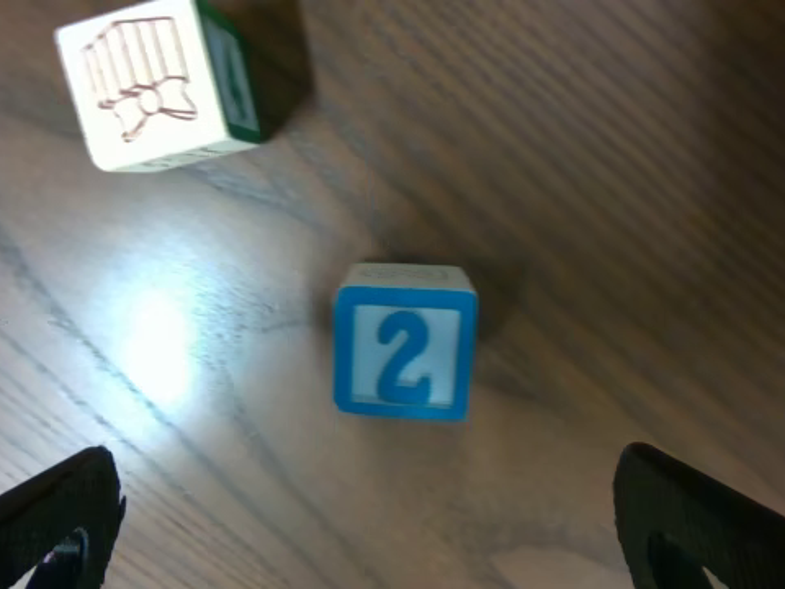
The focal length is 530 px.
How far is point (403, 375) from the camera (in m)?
0.113
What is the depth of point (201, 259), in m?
0.145
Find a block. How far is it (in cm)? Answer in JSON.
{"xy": [152, 58], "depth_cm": 10.6}
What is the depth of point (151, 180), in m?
0.142
